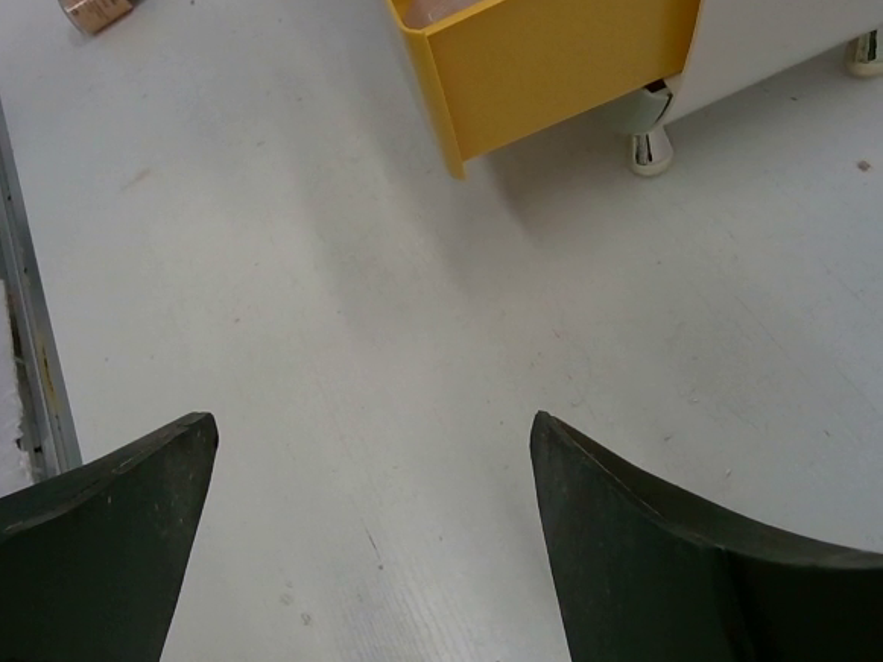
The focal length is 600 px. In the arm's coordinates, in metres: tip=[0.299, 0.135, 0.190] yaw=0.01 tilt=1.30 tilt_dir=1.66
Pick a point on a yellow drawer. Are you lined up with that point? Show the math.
Yellow drawer: pixel (526, 59)
Spot straight below the gripper: (472, 526)
Offset right in the image ≈ 0.047 m
Offset up in the image ≈ 0.143 m
Image right, in the arm's axes = (cos(yaw), sin(yaw)) = (cos(0.01), sin(0.01)) = (1.000, 0.010)
Image up, in the arm's axes = (-sin(yaw), cos(yaw)) = (-0.010, 1.000)
Move = offset right × image right + offset up × image up = 0.047 × (1.000, 0.010) + 0.143 × (-0.010, 1.000) = (0.046, 0.143) m
Target = tip + move = (0.299, 0.135) + (0.046, 0.143) = (0.345, 0.278) m
Length of the move = √(0.046² + 0.143²) = 0.150 m
Lined up (within 0.02 m)? 0.150 ≥ 0.02, so no
